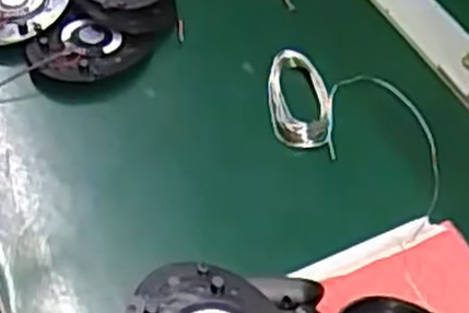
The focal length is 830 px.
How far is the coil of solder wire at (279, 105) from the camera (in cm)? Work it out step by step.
Edge pixels: (297, 51), (297, 150)
Physical size ≈ 5.8 cm
Size in the image = 150 - 51 = 99 px
Depth = focal length · physical size / size in the image = 830 · 5.8 / 99 = 48.6 cm
